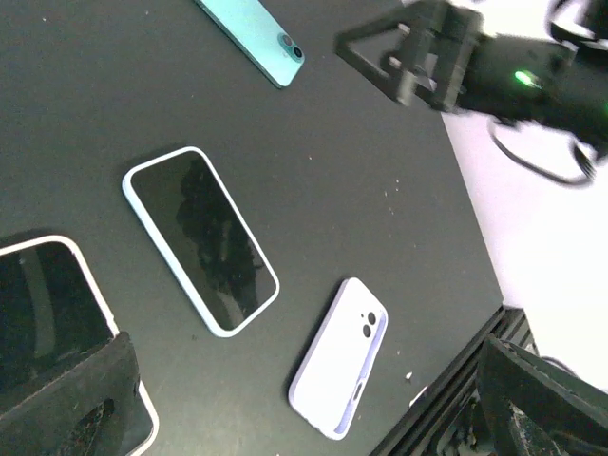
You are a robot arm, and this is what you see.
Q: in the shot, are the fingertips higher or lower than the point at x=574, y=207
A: Lower
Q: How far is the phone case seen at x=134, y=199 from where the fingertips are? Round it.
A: 9 inches
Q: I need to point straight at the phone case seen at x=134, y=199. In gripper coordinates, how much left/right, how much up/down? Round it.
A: 5 inches to the left, 1 inch down
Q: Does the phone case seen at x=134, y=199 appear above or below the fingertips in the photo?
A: Above
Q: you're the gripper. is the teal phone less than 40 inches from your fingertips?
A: Yes
